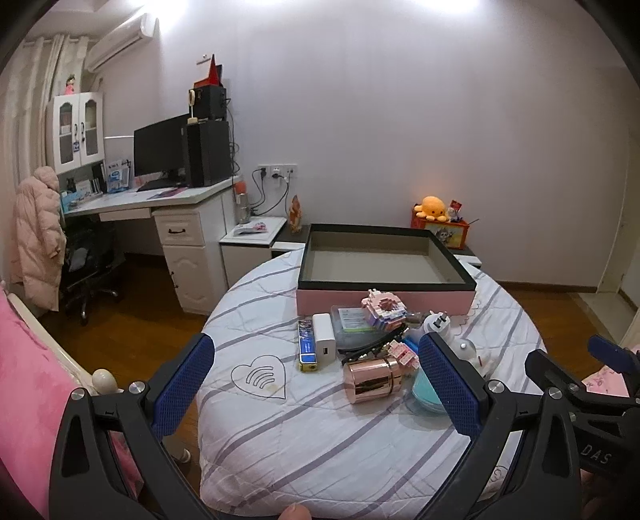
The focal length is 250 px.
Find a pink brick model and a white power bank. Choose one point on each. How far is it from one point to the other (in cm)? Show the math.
Pink brick model: at (385, 311), depth ≈ 29.2 cm
White power bank: at (323, 331), depth ≈ 28.8 cm
Offset in the image plane ≈ 8.0 cm
Depth offset = 29.2 − 28.8 = 0.4 cm
Total distance = √(offset in the image plane² + depth offset²) = √(8.0² + 0.4²) = 8.0 cm
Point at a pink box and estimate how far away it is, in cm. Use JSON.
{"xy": [345, 261], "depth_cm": 50.9}
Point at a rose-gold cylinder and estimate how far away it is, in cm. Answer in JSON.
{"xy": [370, 380], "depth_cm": 22.0}
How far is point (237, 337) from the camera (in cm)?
31.6
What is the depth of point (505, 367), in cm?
24.2
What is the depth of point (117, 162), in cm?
149.5
